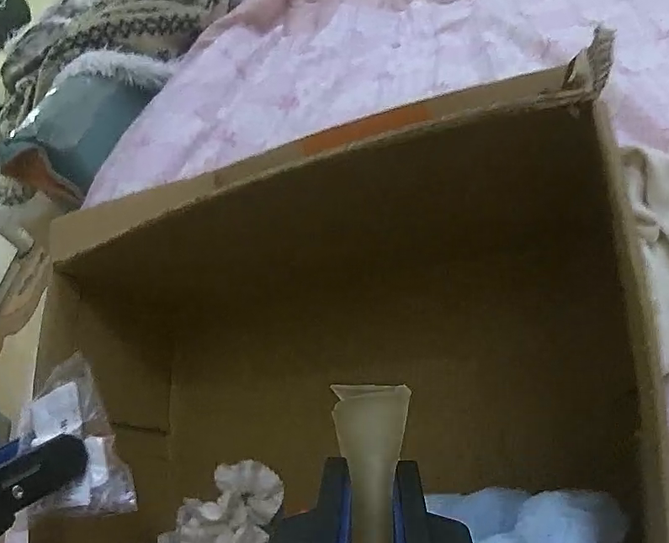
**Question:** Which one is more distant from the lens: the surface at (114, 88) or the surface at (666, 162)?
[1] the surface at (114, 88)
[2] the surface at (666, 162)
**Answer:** [1]

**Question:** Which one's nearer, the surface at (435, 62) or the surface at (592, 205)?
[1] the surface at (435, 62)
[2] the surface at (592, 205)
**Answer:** [2]

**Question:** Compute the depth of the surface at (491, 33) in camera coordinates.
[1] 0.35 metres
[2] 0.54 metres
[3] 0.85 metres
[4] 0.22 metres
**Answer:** [2]

